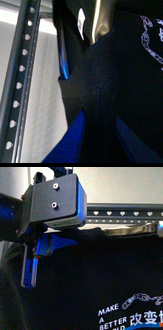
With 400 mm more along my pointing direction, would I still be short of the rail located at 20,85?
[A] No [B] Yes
[A]
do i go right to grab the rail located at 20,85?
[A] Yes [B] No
[B]
